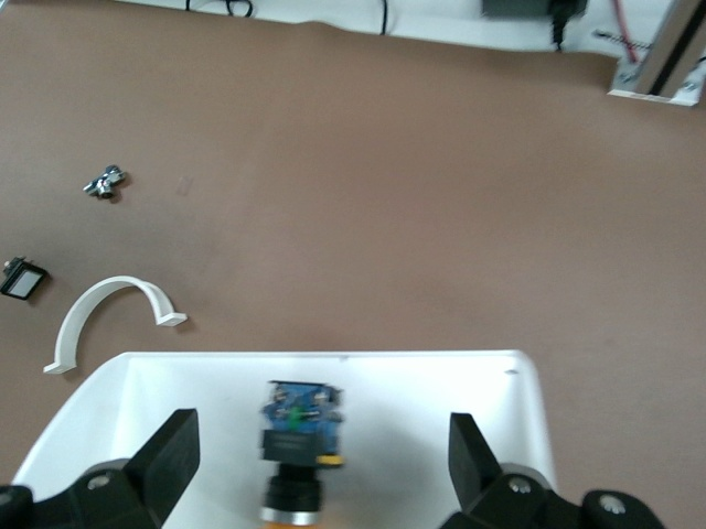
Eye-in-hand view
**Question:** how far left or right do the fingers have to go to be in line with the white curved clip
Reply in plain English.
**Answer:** Looks like 8.5 inches to the left.

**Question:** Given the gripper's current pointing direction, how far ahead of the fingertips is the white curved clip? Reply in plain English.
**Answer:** Approximately 13.9 inches.

